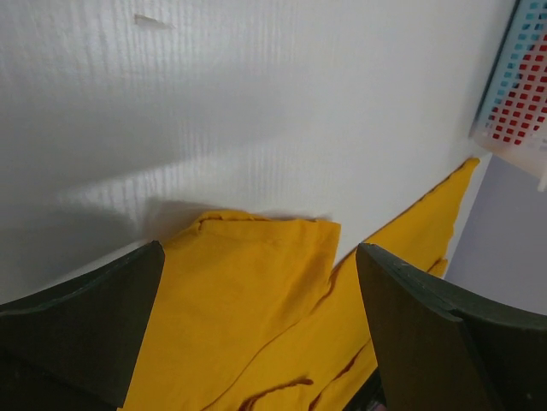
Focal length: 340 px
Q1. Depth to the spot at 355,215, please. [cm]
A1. 30.4

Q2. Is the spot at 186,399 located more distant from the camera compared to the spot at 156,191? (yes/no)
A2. Yes.

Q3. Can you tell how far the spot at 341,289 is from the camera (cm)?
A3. 33.9

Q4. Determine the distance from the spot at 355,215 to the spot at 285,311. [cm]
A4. 10.6

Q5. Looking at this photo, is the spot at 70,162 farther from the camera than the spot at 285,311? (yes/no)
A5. No.

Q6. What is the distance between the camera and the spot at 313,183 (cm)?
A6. 23.7

